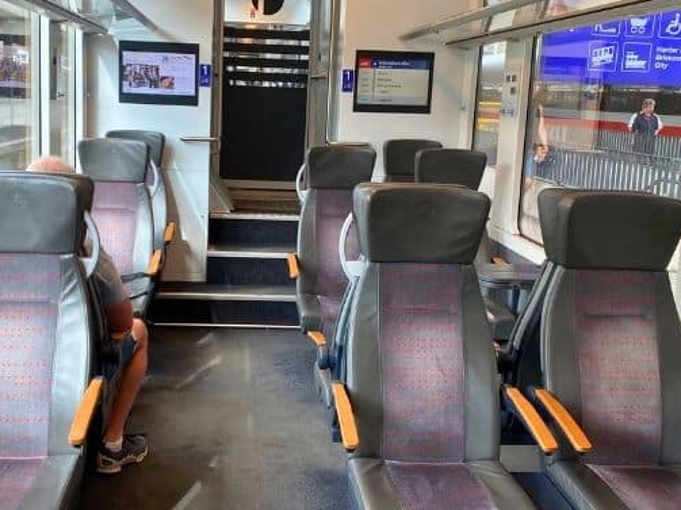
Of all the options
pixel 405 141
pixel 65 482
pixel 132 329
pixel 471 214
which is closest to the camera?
pixel 65 482

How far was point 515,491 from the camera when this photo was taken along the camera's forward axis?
102 inches

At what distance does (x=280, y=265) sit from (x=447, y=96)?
6.52 ft

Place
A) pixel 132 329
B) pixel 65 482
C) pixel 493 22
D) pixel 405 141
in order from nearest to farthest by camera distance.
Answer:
pixel 65 482 < pixel 132 329 < pixel 493 22 < pixel 405 141

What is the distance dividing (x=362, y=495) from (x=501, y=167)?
329cm

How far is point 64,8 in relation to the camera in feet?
12.8

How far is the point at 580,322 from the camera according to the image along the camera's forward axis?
3.00 m

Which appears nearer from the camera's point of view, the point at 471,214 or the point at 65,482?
the point at 65,482

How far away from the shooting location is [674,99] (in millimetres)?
3597

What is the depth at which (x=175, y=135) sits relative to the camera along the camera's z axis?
6.00 meters

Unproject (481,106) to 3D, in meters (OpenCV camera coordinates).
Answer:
(1.10, -1.18, 6.03)

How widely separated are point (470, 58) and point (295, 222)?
1.95 meters

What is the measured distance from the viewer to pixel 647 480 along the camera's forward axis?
281cm

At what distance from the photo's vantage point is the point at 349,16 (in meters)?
6.07

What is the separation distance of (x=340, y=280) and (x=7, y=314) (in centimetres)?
251

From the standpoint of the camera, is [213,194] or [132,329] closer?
[132,329]

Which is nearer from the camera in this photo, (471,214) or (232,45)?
(471,214)

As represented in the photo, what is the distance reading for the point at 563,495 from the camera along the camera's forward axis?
9.19ft

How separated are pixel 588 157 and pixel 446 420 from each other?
2.27 meters

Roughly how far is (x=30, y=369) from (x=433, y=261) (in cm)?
152

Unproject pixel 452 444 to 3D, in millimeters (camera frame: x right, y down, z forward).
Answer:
(405, 691, 2828)

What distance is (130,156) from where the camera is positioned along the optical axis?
4.97m

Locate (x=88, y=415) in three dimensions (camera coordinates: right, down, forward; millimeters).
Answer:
(-839, 538, 2448)
